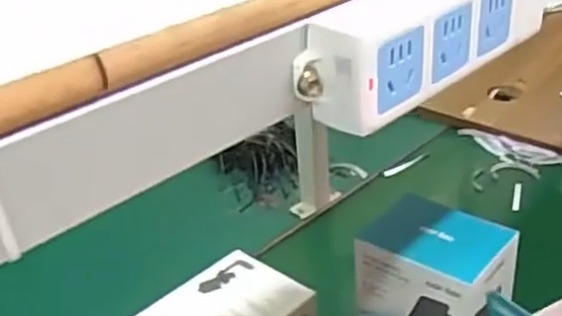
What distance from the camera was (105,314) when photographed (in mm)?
1201

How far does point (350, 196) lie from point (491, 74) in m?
0.56

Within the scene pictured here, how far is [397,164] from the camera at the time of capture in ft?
4.52

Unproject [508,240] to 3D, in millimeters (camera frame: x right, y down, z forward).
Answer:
(255, 92, 758)

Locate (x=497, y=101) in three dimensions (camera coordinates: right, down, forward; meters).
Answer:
(0.477, -0.125, 1.509)

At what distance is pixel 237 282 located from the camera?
92.0 cm

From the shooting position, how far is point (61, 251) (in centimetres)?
117.7

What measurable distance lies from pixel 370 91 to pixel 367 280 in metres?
0.53

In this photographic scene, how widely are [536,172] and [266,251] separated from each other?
0.55 meters

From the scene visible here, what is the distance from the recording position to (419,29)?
1.040ft

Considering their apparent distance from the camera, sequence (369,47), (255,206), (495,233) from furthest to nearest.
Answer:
(255,206) > (495,233) > (369,47)

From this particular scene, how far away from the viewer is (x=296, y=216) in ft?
4.05

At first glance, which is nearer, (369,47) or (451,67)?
(369,47)

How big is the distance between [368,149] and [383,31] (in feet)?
3.53

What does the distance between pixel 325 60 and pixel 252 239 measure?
0.96 metres

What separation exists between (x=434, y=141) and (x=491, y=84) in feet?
0.87

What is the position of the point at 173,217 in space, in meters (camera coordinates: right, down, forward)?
(-0.184, 0.104, 1.253)

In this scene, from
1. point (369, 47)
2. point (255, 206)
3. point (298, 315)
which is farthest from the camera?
point (255, 206)

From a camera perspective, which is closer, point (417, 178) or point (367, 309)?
point (367, 309)

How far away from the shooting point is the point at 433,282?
2.387 ft

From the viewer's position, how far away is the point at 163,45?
0.26m

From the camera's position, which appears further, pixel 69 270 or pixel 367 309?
pixel 69 270

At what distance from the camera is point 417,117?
1484 millimetres
